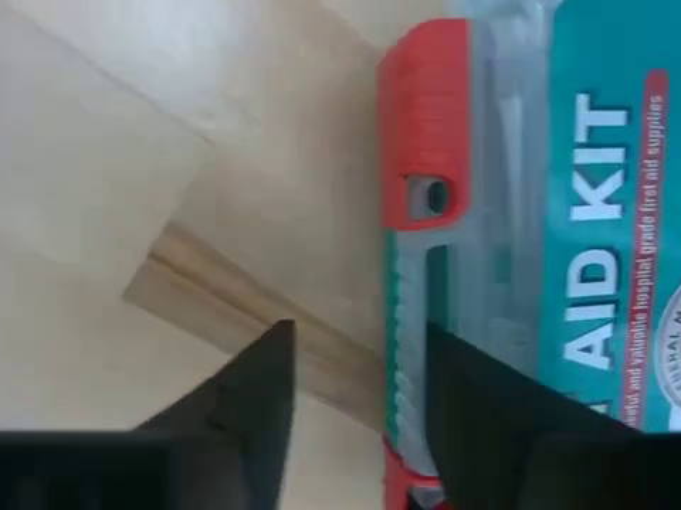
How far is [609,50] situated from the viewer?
0.271ft

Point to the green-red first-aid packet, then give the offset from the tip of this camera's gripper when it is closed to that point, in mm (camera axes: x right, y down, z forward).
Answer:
[576, 213], offset (40, -27, -23)

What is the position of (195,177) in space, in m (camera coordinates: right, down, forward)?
(-0.036, -0.019, 0.111)

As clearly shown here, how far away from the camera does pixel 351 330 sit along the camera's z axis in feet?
0.429

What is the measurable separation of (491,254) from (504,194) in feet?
0.037

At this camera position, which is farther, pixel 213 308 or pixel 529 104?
pixel 213 308

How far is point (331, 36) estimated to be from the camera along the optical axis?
0.116m

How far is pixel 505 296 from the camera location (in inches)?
3.48

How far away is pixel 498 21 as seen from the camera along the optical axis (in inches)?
3.25

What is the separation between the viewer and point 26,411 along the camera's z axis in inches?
4.15

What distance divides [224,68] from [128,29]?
0.075ft

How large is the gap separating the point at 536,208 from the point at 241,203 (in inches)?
2.66

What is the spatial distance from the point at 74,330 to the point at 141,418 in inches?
1.13

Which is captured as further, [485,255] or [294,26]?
[294,26]

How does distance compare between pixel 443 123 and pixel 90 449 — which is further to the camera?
pixel 443 123

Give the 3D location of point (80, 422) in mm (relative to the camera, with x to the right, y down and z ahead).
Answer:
(-66, 42, 110)

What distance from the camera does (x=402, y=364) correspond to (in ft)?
0.317

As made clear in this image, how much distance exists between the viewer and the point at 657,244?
9.2 cm
